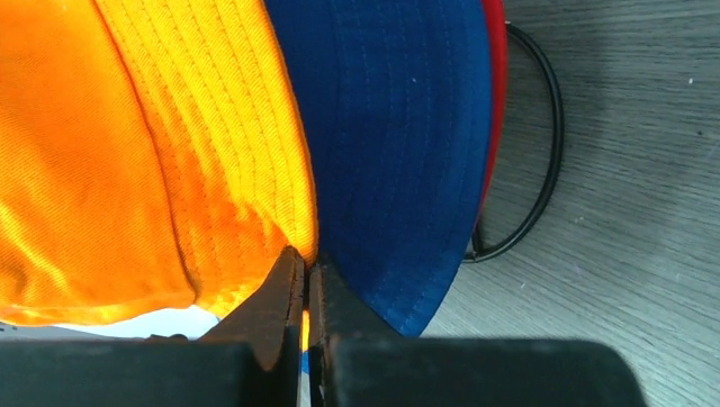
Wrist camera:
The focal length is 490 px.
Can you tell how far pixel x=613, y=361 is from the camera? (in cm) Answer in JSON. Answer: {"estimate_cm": 3.6}
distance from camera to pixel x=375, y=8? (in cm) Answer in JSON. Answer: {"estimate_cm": 15.3}
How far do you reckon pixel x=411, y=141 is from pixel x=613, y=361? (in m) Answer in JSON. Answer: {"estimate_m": 0.126}
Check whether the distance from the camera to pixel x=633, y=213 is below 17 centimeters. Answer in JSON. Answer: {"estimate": false}
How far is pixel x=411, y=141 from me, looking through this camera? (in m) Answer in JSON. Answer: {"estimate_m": 0.158}
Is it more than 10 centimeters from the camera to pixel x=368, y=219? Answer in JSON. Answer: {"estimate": true}
